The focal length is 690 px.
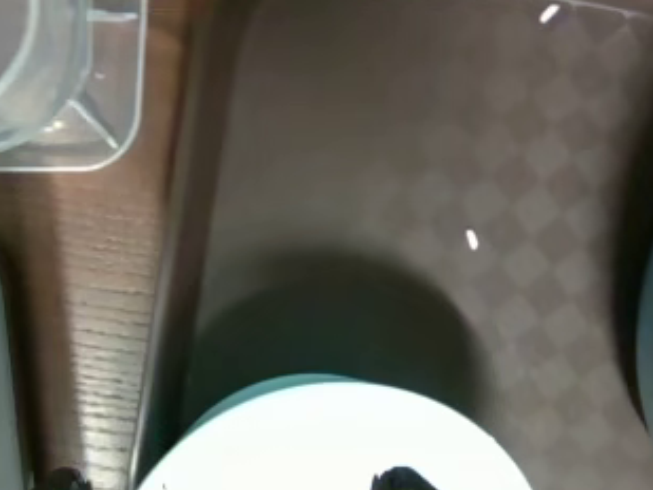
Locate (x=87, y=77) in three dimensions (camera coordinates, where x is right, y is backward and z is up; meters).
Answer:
(-0.072, -0.199, 0.051)

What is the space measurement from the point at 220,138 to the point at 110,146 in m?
0.034

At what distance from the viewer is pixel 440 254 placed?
22.5cm

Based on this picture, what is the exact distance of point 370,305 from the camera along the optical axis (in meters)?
0.223

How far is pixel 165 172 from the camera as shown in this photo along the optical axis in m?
0.209

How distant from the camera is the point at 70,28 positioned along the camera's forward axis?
107 millimetres

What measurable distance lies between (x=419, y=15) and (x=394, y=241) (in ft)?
0.228

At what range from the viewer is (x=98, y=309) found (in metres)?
0.209

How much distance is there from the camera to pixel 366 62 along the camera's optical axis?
0.215 meters

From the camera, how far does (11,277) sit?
203 millimetres

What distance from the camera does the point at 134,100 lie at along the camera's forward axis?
20.3 centimetres

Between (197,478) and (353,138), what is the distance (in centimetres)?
11.3

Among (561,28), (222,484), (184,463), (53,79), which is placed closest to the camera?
(53,79)

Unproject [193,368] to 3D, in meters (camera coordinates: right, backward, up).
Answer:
(-0.043, -0.213, -0.039)

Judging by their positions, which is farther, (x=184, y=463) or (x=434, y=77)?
(x=434, y=77)

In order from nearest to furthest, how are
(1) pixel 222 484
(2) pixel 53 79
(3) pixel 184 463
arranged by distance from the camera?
1. (2) pixel 53 79
2. (3) pixel 184 463
3. (1) pixel 222 484

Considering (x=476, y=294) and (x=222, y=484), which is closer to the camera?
(x=222, y=484)

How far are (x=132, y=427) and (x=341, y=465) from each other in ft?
0.221

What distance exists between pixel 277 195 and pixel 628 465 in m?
0.150

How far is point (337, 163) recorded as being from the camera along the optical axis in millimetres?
216

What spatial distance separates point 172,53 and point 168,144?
28 mm

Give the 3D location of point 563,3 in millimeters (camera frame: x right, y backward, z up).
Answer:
(71, -225, 74)

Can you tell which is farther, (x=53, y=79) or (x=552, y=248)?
(x=552, y=248)
